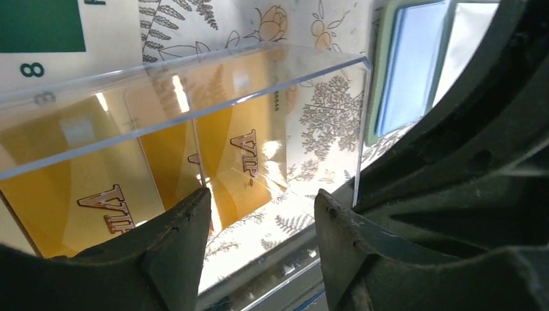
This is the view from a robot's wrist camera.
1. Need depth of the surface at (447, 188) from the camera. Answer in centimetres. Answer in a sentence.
In this image, the depth of the surface at (447, 188) is roughly 11.1 cm.
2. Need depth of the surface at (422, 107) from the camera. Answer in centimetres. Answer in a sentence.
In this image, the depth of the surface at (422, 107) is roughly 27.4 cm.
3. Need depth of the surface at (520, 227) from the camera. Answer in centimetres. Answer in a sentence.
In this image, the depth of the surface at (520, 227) is roughly 11.7 cm.
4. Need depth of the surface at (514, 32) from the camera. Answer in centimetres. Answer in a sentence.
In this image, the depth of the surface at (514, 32) is roughly 10.6 cm.
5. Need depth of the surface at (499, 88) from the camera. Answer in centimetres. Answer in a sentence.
In this image, the depth of the surface at (499, 88) is roughly 11.7 cm.
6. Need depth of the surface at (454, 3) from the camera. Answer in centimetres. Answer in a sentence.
In this image, the depth of the surface at (454, 3) is roughly 23.8 cm.
